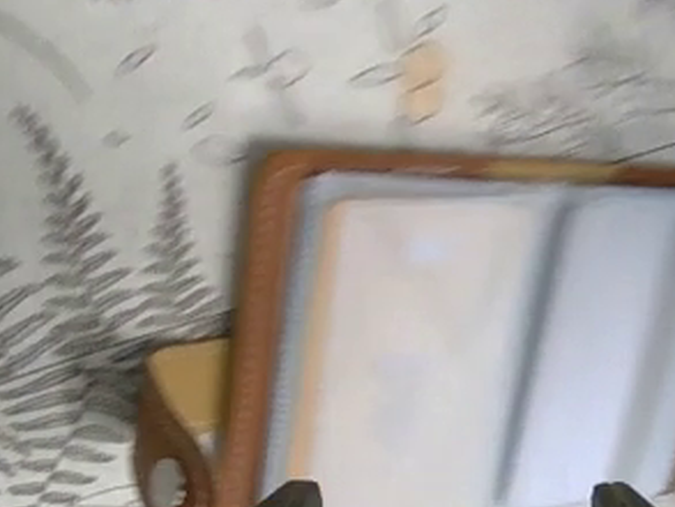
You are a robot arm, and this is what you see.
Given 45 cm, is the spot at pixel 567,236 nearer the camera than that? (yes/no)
Yes.
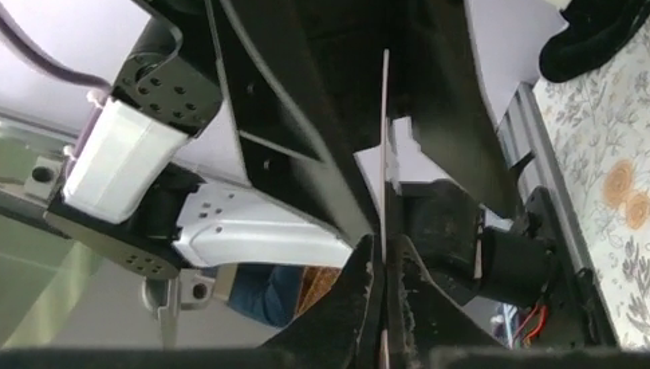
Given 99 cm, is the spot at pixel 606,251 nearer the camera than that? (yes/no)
Yes.
